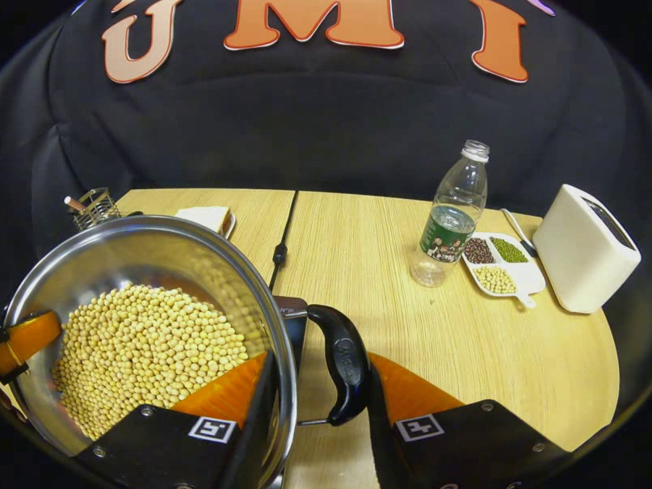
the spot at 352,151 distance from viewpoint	567 millimetres
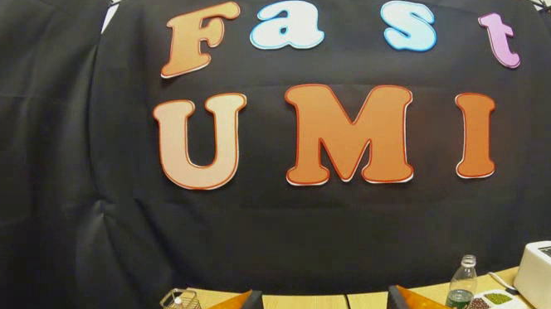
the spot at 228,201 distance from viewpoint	681 millimetres
